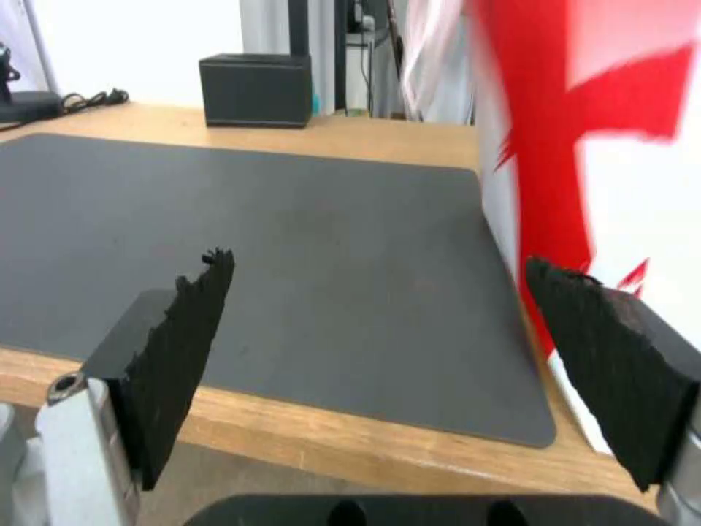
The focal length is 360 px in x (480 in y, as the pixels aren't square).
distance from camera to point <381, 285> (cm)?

Around 33.3 cm.

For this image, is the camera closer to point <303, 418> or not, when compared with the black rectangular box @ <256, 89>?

Yep.

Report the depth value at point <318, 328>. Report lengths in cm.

Around 28.8 cm.

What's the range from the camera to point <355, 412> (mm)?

Around 233 mm.

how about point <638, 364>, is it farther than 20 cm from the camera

Nope.

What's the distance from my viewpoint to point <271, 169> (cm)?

Around 53.5 cm.

